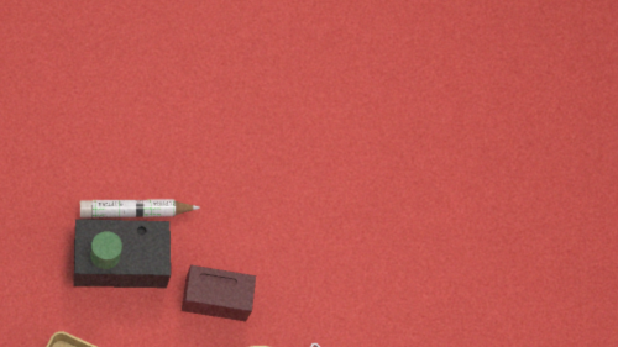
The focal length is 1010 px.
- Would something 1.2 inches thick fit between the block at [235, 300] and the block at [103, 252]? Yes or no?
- No
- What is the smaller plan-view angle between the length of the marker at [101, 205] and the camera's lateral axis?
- 7 deg
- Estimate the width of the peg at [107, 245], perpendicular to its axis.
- 1.2 inches
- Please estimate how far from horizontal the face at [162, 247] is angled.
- 0 deg
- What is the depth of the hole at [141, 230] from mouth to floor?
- 0.3 inches
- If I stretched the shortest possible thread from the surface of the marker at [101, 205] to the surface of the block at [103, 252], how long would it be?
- 0.6 inches
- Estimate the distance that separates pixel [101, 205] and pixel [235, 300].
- 6.8 inches
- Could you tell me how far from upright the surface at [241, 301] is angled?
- 89 deg
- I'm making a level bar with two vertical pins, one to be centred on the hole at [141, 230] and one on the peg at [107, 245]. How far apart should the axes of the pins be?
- 1.8 inches
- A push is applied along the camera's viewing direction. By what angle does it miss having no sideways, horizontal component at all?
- 29 deg
